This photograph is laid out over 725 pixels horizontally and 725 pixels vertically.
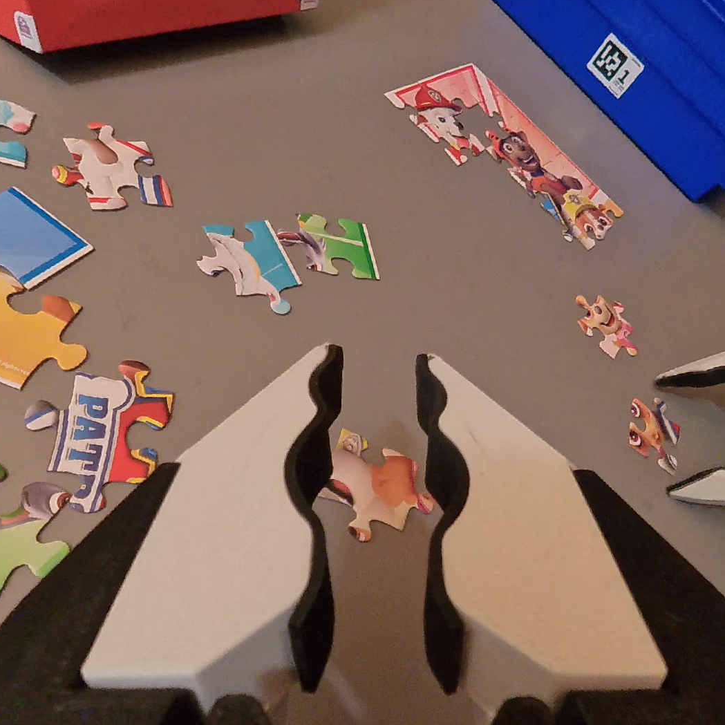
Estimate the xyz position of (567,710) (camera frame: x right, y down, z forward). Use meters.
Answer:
(0.023, 0.039, 0.058)

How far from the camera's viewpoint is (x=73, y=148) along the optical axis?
0.833 ft

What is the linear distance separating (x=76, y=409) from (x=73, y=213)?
0.290 feet

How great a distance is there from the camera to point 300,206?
0.961 feet

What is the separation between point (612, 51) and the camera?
1.580 ft

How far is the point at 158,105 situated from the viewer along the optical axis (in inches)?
11.38

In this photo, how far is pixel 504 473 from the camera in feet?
0.301

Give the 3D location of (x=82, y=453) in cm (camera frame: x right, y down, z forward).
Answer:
(-9.3, 3.2, 18.8)

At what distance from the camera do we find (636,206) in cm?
44.7

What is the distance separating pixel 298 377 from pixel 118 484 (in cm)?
10.1

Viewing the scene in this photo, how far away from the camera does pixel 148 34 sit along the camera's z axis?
28.9cm

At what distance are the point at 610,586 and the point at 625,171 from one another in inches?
18.74

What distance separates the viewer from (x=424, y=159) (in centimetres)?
36.0

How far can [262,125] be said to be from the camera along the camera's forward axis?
31.4cm

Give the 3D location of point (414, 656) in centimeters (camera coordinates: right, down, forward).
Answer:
(1.9, 10.8, 19.3)
